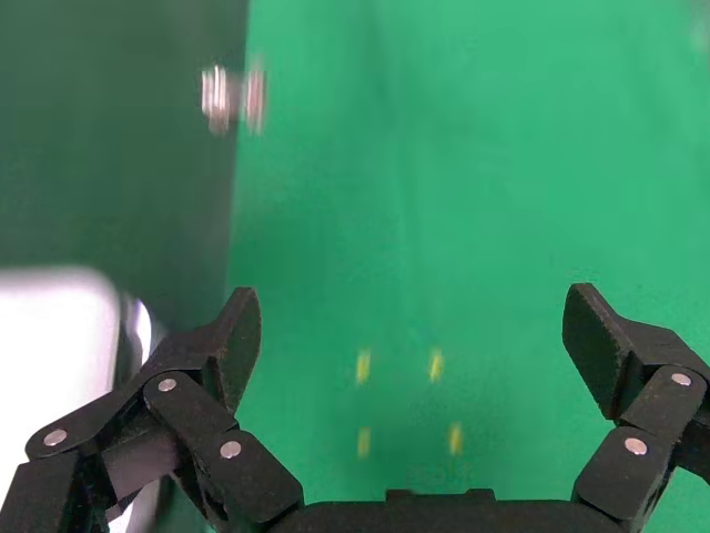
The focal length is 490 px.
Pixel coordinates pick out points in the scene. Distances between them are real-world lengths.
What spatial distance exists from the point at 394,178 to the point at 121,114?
10.37 inches

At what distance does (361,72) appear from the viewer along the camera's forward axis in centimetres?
47.4

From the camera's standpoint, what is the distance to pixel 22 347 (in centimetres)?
38.4

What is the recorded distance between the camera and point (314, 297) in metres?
0.393

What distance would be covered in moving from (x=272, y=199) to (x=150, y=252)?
0.110 metres

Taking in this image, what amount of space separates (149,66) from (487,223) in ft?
1.182

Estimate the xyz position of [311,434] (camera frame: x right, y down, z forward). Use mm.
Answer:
(-32, 123, 355)

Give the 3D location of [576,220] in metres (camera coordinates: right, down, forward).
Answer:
(0.196, -0.041, 0.417)

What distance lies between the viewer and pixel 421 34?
491 millimetres

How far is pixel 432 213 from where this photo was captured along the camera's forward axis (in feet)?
1.384

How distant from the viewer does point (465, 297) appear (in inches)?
15.39

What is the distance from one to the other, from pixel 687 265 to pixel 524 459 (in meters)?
0.223

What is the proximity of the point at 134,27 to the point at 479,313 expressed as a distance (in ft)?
1.456

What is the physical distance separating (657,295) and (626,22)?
12.01 inches

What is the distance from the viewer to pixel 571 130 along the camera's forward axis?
0.451m

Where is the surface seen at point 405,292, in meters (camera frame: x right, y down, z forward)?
(0.041, 0.021, 0.392)

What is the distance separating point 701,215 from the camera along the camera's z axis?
41.6 centimetres

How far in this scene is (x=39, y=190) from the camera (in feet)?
1.439
